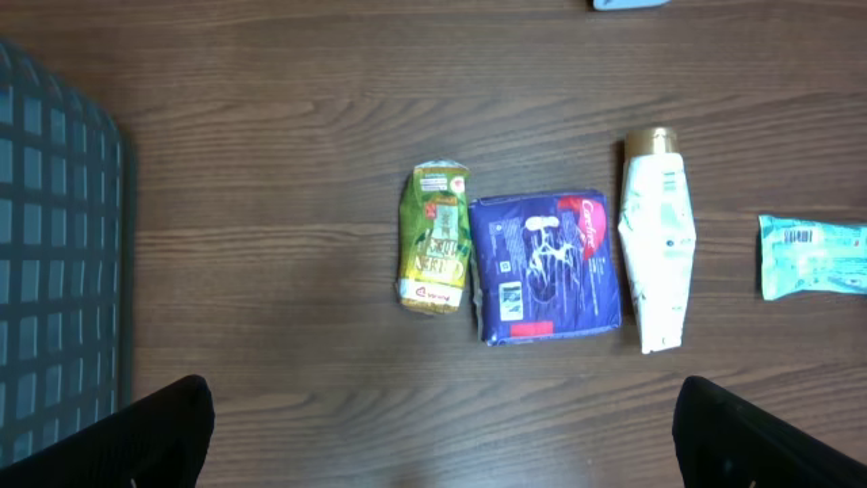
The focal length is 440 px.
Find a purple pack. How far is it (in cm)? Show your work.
Location: (546, 297)
Opposite edges: (536, 194), (551, 338)
Size in pixels = √((551 - 536)² + (338 - 194)²) = 145 px
Actual size ≈ 12.5 cm
Depth = focal length × actual size / size in pixels = 440 × 12.5 / 145 = 37.9 cm
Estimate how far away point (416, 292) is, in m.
0.391
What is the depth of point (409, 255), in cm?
40.0
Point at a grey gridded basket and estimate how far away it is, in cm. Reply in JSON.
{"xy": [68, 171], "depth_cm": 31.3}
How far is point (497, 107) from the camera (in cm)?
44.4
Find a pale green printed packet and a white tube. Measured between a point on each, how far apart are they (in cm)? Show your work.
Pale green printed packet: at (814, 251), depth ≈ 42.7 cm
White tube: at (657, 225), depth ≈ 41.3 cm
Difference in the image plane ≈ 16.5 cm
Depth difference = 42.7 - 41.3 = 1.4 cm
Total distance = √(difference in the image plane² + depth difference²) = √(16.5² + 1.4²) = 16.6 cm
